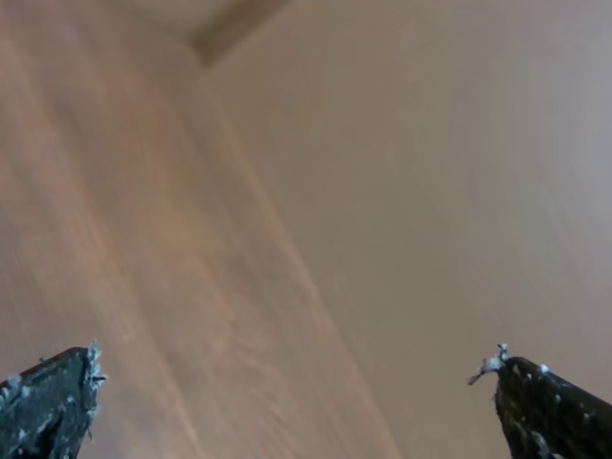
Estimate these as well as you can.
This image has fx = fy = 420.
Query: Quick one: pixel <325, 297> or pixel <200, 219>, which is farther out from the camera? Reply in plain English.
Result: In this photo, of pixel <200, 219> and pixel <325, 297>, the more distant one is pixel <325, 297>.
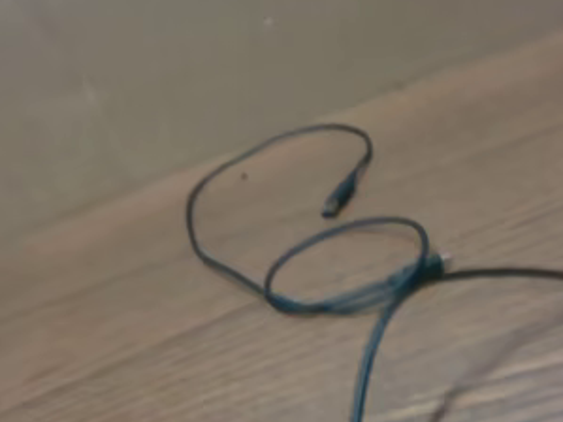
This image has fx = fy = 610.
Query: Quick one: pixel <149, 36> or pixel <535, 387>, which is farther out from the camera? Reply in plain English.
Result: In this photo, of pixel <535, 387> and pixel <149, 36>, the more distant one is pixel <149, 36>.
